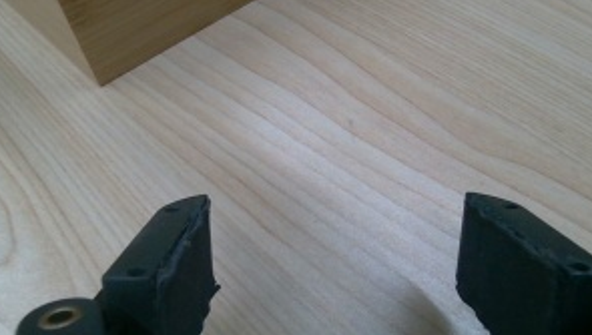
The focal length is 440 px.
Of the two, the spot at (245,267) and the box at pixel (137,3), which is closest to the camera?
The spot at (245,267).

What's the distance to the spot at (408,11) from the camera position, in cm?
Approx. 18.4 cm.

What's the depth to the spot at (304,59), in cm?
Approx. 16.6 cm.

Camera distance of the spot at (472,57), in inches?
Approx. 6.6 in.

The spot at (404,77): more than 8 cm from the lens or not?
Yes.

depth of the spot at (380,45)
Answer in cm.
Approx. 17.1 cm.

